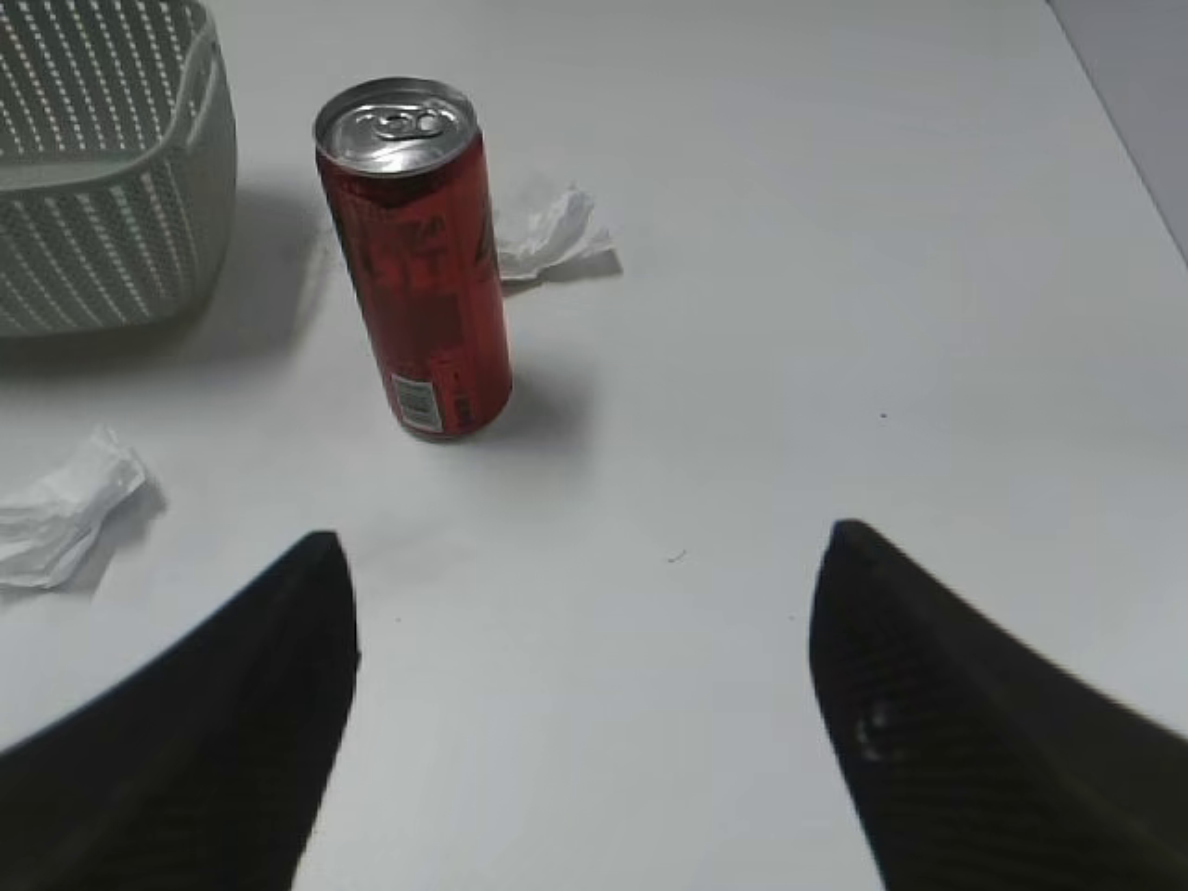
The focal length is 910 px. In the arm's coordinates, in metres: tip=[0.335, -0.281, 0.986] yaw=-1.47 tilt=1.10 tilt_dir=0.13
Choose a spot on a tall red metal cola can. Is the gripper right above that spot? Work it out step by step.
Tall red metal cola can: at (413, 257)
Where the gripper would land: below the image
Offset right in the image: about -0.062 m
Offset up in the image: about 0.182 m
Image right, in the arm's axes = (cos(yaw), sin(yaw)) = (cos(-1.47), sin(-1.47)) = (0.101, -0.995)
Image up, in the arm's axes = (-sin(yaw), cos(yaw)) = (0.995, 0.101)
Move = offset right * image right + offset up * image up = -0.062 * (0.101, -0.995) + 0.182 * (0.995, 0.101) = (0.175, 0.080) m
Target = tip + move = (0.335, -0.281) + (0.175, 0.080) = (0.510, -0.201) m
Length of the move = sqrt(0.175^2 + 0.080^2) = 0.192 m
Lined up (within 0.02 m)? 0.192 >= 0.02, so no
